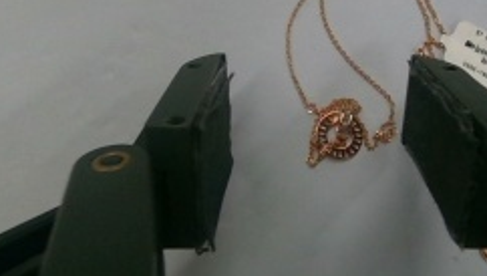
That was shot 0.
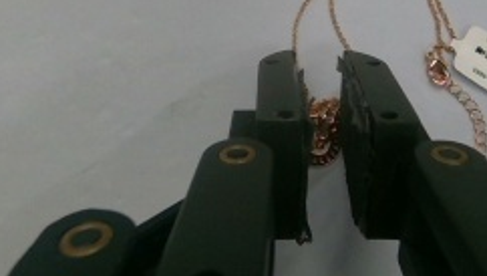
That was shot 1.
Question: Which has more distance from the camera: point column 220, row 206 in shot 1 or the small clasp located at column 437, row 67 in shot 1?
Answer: the small clasp located at column 437, row 67 in shot 1

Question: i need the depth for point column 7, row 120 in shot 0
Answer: 121 mm

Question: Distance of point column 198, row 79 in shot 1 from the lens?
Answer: 114 mm

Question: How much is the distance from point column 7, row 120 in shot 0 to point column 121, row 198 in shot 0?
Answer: 72 mm

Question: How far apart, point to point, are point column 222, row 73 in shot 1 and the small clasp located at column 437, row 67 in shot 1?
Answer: 57 mm

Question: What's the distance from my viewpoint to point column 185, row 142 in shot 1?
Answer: 111 mm

